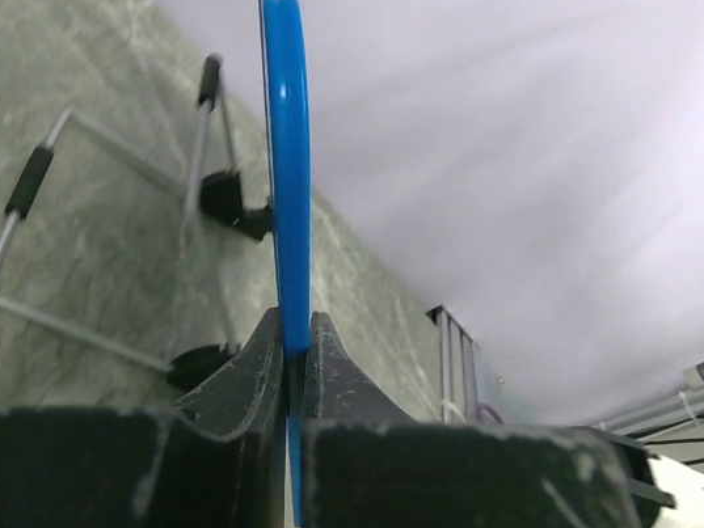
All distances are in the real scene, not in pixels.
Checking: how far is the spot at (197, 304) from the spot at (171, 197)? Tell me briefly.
About 87 mm.
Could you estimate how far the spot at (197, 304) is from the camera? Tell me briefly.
329 mm from the camera.
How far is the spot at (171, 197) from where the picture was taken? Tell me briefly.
Estimated at 362 mm.
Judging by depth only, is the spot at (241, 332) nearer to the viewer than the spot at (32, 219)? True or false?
False.
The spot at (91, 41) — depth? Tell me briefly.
Maybe 378 mm.
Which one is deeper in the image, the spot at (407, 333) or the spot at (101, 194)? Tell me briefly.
The more distant is the spot at (407, 333).
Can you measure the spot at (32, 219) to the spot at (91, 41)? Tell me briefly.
About 190 mm, straight-line.
